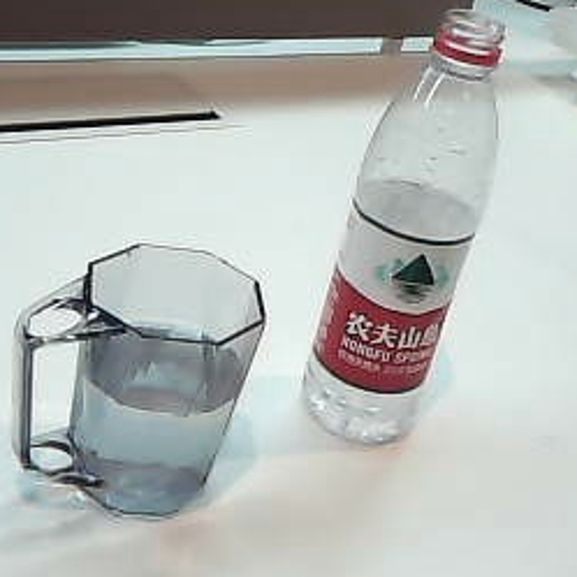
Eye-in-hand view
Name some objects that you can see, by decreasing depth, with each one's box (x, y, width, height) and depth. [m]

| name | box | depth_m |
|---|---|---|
| clear plastic water bottle | [304, 9, 201, 436] | 0.500 |
| clear glass mug | [14, 243, 250, 274] | 0.438 |

